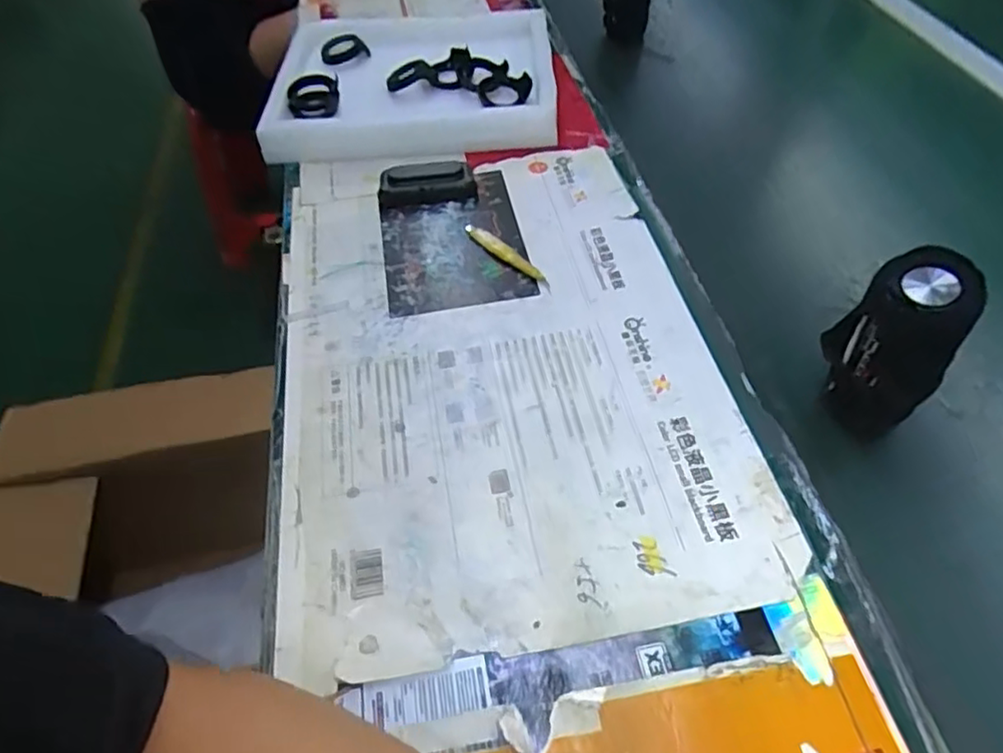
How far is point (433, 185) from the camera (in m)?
0.712
